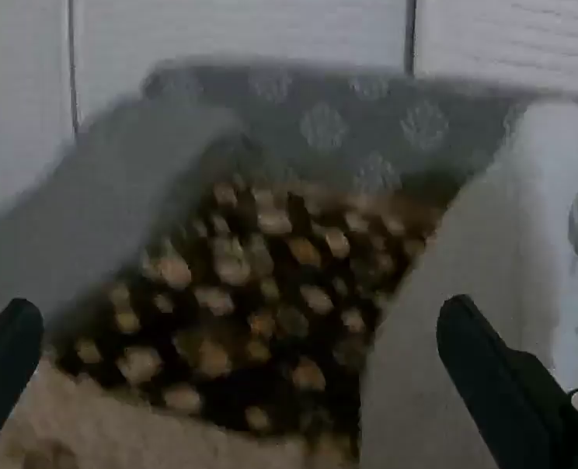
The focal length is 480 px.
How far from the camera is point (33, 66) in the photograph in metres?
0.891

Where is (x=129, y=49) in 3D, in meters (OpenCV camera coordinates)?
(-0.300, -0.348, 0.822)

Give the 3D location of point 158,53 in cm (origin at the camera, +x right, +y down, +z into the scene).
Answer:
(-23.7, -33.1, 81.1)

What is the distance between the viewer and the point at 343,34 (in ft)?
2.368

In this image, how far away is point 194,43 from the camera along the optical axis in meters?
0.790

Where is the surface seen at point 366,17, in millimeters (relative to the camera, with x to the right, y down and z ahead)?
(130, -341, 704)

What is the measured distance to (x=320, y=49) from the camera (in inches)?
29.14

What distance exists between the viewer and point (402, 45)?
2.302 ft

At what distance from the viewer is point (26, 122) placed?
0.944 m

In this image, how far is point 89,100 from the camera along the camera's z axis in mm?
874

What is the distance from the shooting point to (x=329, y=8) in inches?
28.14

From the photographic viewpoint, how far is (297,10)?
2.394 ft
